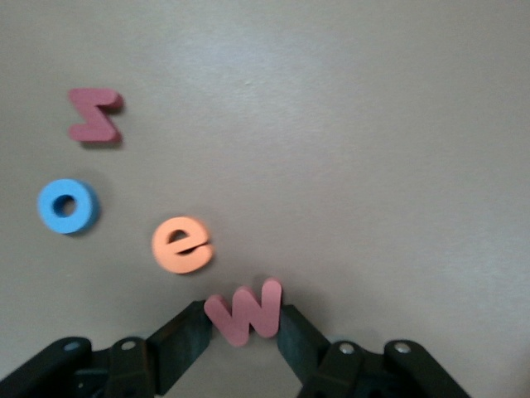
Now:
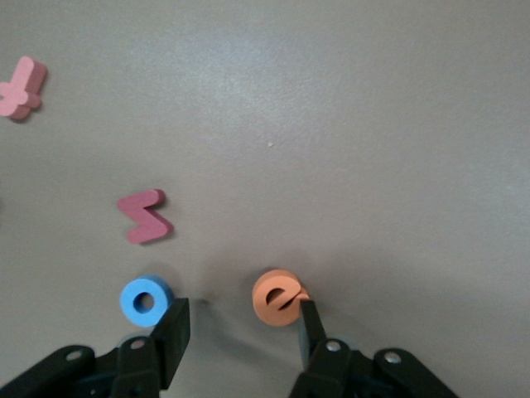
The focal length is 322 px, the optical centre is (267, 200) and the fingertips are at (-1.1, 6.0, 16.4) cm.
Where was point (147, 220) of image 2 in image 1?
[96, 120]
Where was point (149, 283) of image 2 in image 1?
[76, 187]
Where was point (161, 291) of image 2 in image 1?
[87, 198]
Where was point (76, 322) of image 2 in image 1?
out of view
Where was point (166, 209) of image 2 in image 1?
[120, 116]
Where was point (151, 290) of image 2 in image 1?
[77, 195]
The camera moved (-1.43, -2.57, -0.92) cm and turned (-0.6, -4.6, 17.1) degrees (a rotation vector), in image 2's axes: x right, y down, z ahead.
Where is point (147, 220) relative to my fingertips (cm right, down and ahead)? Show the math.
In image 1: (96, 120)
Lens distortion: small
Corrected for the turn = (96, 120) rotated by (0.6, 4.6, -17.1) degrees = (112, 168)
Shift in y = 168 - 220 = -52 px
Pixels from centre = 168 - 200 = -32 px
Depth = (focal length × move down - pixels from centre × move ahead) / shift = (322 × (-2.57) - (-32) × (-0.92)) / (-52) = (-827.54 - 29.44) / (-52) = -856.98 / (-52) = 16.5 cm
Right of the camera = (x - centre x) × depth / focal length = (147 - 267) × 16.5 / 322 = -6.1 cm
Down from the camera = (y - centre y) × depth / focal length = (220 - 200) × 16.5 / 322 = 1.0 cm
From the fingertips = (right, down, depth) - fingertips = (-6.1, 1.0, 16.5) - (-1.1, 6.0, 16.4) = (-5.0, -5.0, 0.1) cm
Would closing now pinch that exact spot? no
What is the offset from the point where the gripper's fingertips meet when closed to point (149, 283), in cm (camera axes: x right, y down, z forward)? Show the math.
In image 1: (76, 187)
Lens distortion: small
Corrected for the turn = (76, 187) rotated by (0.6, 4.6, -17.1) degrees = (113, 235)
Shift in y = 235 - 283 = -48 px
Pixels from centre = 235 - 200 = 35 px
Depth = (focal length × move down - pixels from centre × move ahead) / shift = (322 × (-2.57) - 35 × (-0.92)) / (-48) = (-827.54 - (-32.2)) / (-48) = -795.34 / (-48) = 16.6 cm
Right of the camera = (x - centre x) × depth / focal length = (149 - 267) × 16.6 / 322 = -6.1 cm
Down from the camera = (y - centre y) × depth / focal length = (283 - 200) × 16.6 / 322 = 4.3 cm
From the fingertips = (right, down, depth) - fingertips = (-6.1, 4.3, 16.6) - (-1.1, 6.0, 16.4) = (-5.0, -1.7, 0.2) cm
Would closing now pinch that exact spot? no
